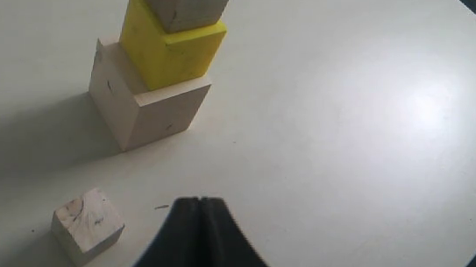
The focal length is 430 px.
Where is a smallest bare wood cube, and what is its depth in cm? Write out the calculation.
Position in the image: (88, 227)
Opposite edges: (60, 243), (114, 206)
Size in pixels = √((114 - 60)² + (243 - 206)²) = 65 px
Actual size ≈ 5.0 cm
Distance from the camera = focal length · actual size / size in pixels = 430 · 5.0 / 65 = 33.1 cm
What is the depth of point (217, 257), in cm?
8.5
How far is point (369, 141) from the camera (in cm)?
53.7
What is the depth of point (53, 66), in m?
0.450
